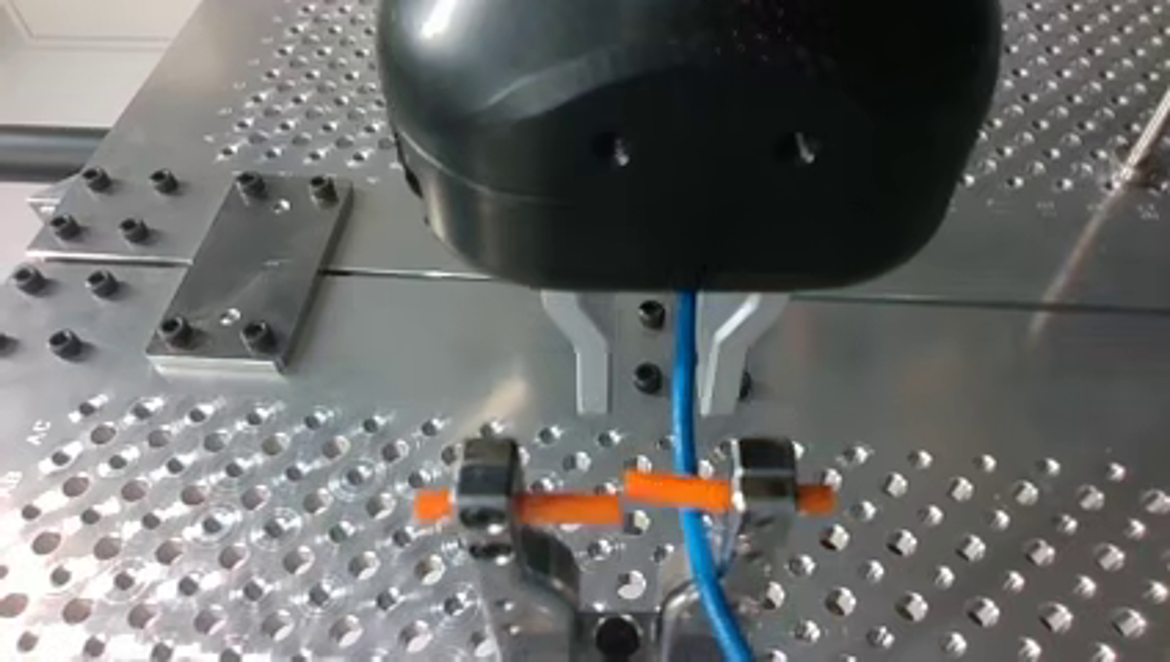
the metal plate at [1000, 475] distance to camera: 27 centimetres
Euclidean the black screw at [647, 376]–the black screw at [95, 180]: 26 centimetres
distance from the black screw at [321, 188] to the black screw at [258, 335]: 8 centimetres
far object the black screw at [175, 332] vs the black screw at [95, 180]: the black screw at [95, 180]
